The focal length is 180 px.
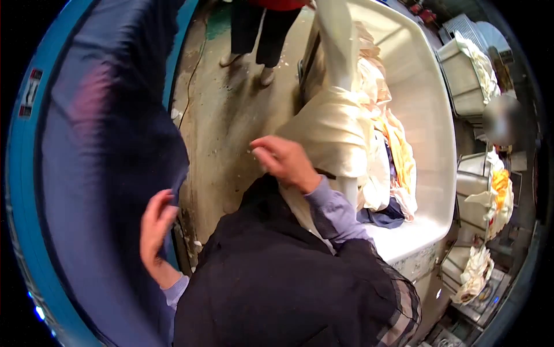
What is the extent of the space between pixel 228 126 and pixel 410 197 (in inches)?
49.08

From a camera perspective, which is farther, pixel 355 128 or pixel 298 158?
pixel 355 128

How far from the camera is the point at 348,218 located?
32.9 centimetres

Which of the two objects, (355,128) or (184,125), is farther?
(184,125)

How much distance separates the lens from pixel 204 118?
1137 mm

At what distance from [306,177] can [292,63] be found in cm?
129.2

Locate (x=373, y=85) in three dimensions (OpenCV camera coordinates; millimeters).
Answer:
(459, -451, 681)

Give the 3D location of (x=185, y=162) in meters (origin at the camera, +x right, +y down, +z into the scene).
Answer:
(-0.442, -0.076, 0.756)

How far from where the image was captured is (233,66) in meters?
1.12

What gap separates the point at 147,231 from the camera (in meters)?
0.26

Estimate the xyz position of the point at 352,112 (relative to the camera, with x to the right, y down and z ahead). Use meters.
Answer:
(0.199, -0.179, 0.426)

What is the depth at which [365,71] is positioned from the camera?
26.86 inches

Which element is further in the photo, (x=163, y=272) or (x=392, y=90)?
(x=392, y=90)

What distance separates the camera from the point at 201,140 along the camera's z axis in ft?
3.76

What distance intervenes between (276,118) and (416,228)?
1.14 meters

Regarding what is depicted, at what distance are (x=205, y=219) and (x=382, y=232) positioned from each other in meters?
1.13

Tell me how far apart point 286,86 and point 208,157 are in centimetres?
76.7

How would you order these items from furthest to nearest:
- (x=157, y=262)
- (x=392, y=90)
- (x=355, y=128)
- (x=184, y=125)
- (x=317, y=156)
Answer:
(x=184, y=125)
(x=392, y=90)
(x=317, y=156)
(x=355, y=128)
(x=157, y=262)

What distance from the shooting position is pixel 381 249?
648mm

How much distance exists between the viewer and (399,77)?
0.76m

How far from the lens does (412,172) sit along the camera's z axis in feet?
2.60

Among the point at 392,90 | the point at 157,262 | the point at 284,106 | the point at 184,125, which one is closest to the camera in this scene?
the point at 157,262

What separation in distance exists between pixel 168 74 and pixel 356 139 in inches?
41.33
